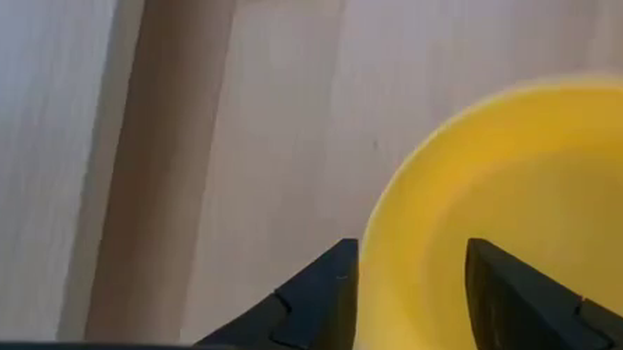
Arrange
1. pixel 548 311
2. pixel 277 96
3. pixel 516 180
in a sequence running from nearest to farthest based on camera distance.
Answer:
1. pixel 548 311
2. pixel 516 180
3. pixel 277 96

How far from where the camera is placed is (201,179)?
0.595 feet

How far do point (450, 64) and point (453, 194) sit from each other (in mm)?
46

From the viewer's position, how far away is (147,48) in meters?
0.191

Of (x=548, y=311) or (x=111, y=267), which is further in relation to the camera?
(x=111, y=267)

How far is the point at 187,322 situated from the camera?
17.9 centimetres

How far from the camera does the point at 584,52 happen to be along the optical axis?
0.453 ft

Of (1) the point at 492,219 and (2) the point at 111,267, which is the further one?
(2) the point at 111,267

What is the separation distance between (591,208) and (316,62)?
106mm

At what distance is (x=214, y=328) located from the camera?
0.175 meters

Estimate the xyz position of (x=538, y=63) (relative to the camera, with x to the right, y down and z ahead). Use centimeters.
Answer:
(7.5, -3.7, 14.3)

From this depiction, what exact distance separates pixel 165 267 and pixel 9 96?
0.082 meters

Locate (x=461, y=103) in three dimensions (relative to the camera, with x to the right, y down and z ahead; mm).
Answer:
(51, -24, 150)

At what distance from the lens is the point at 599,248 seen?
0.130 m

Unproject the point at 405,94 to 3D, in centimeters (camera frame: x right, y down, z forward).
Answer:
(3.3, -2.8, 15.7)

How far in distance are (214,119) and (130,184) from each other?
0.044 meters

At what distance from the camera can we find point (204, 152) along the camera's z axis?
18.2cm

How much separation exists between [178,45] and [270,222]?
0.081m

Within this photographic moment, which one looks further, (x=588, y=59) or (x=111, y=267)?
(x=111, y=267)

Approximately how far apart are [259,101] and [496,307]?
0.400 ft

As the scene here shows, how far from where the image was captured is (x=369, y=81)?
16.1 cm

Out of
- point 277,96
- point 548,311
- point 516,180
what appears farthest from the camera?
point 277,96

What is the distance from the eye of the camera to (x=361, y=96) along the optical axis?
162mm
